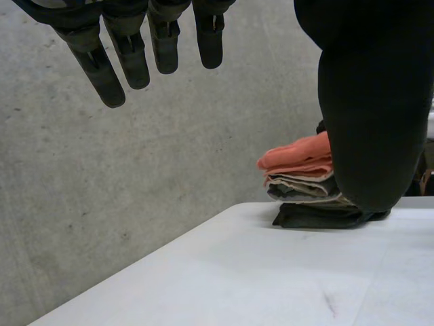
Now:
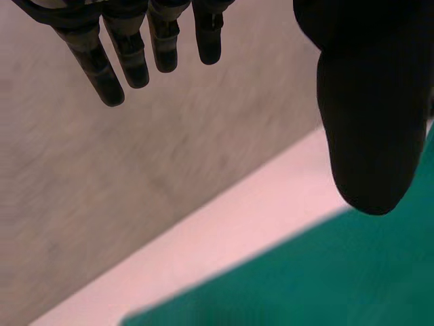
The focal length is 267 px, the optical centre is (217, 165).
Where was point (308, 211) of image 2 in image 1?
[182, 317]
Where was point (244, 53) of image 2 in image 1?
[165, 133]
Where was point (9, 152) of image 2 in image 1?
out of view
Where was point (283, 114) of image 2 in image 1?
[196, 192]
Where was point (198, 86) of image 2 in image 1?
[111, 159]
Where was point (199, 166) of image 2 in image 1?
[96, 241]
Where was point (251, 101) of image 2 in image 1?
[165, 178]
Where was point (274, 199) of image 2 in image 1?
[160, 293]
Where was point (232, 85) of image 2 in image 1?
[147, 161]
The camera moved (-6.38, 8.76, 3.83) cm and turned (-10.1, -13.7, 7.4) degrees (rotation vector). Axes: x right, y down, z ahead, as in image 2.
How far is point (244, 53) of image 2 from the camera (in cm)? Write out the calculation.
In image 1: (165, 133)
Lens distortion: small
With the camera's turn undone = (165, 133) rotated by (10.1, 13.7, -7.4) degrees = (222, 88)
Disparity in y = 88 - 53 = 35 px
Pixels from centre = 88 - 165 = -77 px
Depth = (focal length * move down - pixels from centre * move ahead) / disparity = (267 * 8.76 - (-77) * 3.83) / 35 = (2338.92 - (-294.91)) / 35 = 2633.83 / 35 = 75.3 cm
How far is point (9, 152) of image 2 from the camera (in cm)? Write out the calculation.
In image 1: out of view, so can't triangulate
Depth ~ 48.1 cm
